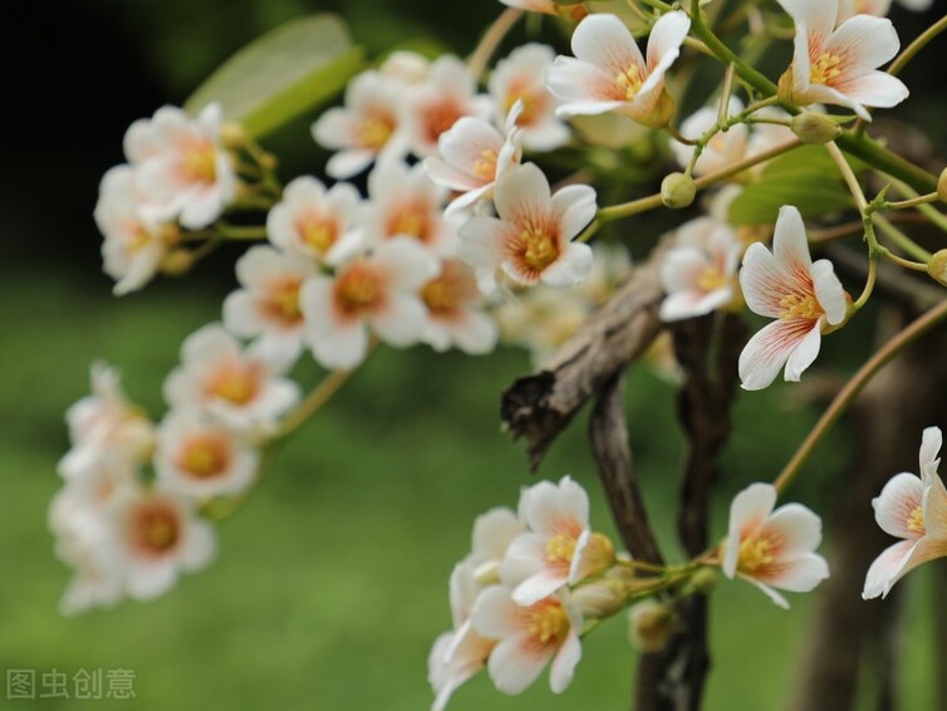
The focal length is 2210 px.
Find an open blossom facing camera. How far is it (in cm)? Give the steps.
Pixel: (786, 303)
Opposite edges: (771, 381), (798, 210)
Size in pixels = √((798 − 771)² + (381 − 210)²) = 173 px
Physical size ≈ 3.4 cm
Distance from the camera = focal length × physical size ÷ size in pixels = 2210 × 3.4 ÷ 173 = 43.4 cm
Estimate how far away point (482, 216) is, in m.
0.456
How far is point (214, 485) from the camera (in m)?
0.609
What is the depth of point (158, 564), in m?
0.624
